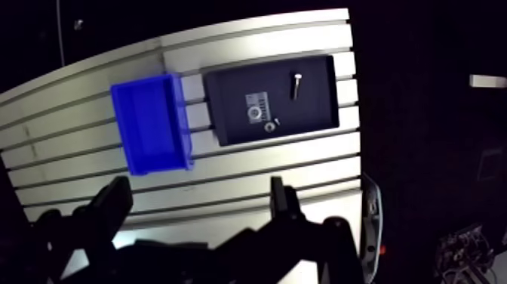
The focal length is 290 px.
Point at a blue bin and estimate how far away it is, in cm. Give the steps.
Location: (149, 100)
Endpoints: (144, 79), (162, 170)
Size in the image = sqrt((162 - 144)^2 + (170 - 79)^2) = 93 px
Actual size: about 16.1 cm
Distance from the camera = focal length * actual size / size in the image = 290 * 16.1 / 93 = 50.2 cm
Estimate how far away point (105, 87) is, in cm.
46.9
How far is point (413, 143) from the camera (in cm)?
158.3
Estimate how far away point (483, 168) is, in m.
1.69
